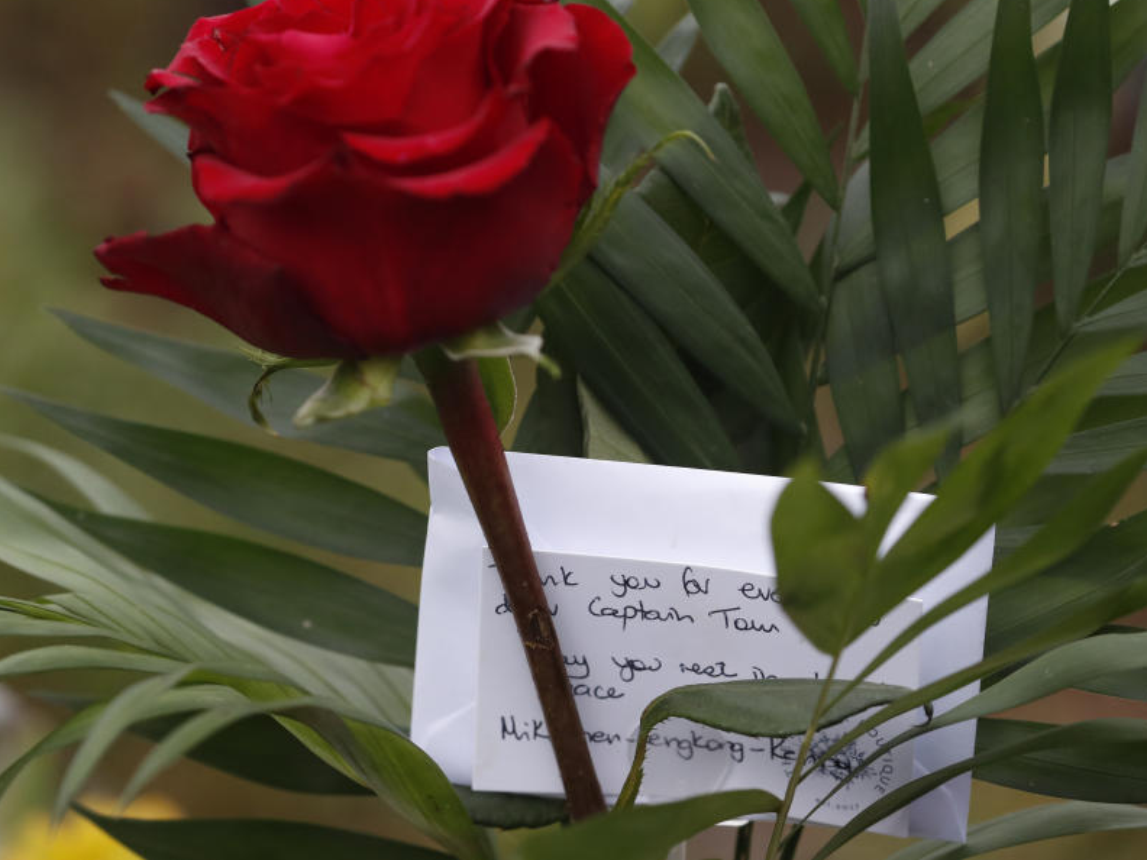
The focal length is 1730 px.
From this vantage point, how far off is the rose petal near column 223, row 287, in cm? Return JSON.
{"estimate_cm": 28.9}
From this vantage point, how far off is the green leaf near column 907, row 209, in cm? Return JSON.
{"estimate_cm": 39.2}
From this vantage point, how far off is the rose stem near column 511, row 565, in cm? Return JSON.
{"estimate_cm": 33.0}
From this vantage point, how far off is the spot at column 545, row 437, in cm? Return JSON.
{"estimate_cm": 41.9}
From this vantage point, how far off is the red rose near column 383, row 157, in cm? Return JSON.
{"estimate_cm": 27.1}
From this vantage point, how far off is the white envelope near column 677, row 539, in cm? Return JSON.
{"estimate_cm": 35.6}
